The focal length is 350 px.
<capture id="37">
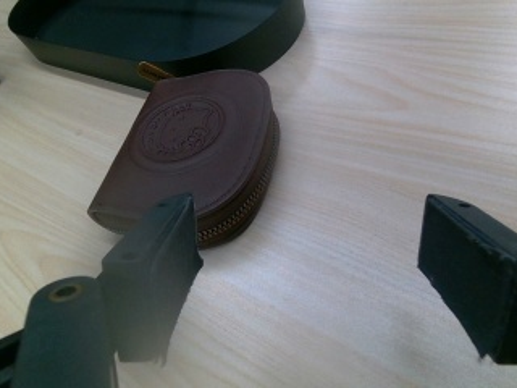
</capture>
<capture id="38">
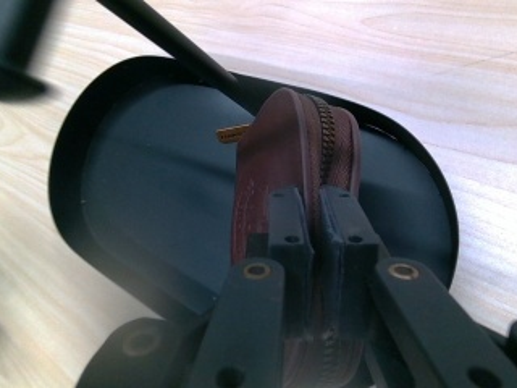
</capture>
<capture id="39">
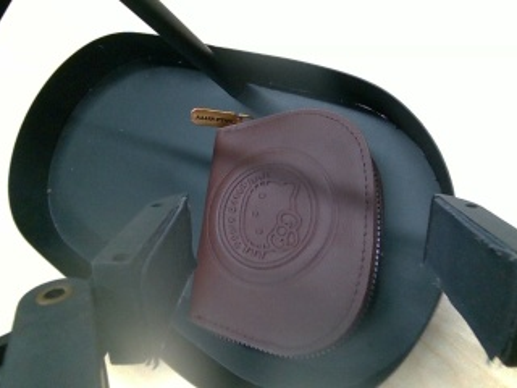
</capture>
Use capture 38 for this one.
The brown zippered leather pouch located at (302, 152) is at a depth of 4.5 in.
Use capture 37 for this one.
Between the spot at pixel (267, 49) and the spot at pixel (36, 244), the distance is 7.3 in.
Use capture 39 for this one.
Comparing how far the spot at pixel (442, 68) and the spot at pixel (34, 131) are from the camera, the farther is the spot at pixel (34, 131).
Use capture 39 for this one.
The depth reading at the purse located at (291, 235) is 5.8 in.
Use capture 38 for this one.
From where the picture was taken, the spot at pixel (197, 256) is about 9.4 in away.
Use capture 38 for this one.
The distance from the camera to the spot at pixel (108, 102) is 12.0 in.
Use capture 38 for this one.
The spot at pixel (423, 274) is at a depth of 2.7 in.
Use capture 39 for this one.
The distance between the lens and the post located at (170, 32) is 6.6 in.
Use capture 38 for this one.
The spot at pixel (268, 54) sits 9.7 in from the camera.
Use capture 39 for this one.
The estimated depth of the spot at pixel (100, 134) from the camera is 10.6 in.
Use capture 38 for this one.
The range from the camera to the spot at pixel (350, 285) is 3.1 in.
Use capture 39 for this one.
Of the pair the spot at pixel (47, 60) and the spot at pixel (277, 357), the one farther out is the spot at pixel (47, 60).
